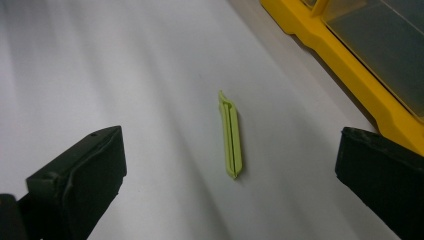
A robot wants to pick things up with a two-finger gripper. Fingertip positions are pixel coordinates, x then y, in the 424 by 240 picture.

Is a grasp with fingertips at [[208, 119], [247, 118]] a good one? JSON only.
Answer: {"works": true}

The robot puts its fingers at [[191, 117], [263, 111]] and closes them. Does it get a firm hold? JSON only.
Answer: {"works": true}

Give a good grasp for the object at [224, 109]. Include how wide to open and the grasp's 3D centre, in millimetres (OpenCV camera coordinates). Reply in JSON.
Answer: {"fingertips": [[208, 133], [251, 130]], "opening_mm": 33, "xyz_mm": [14, 9, 164]}

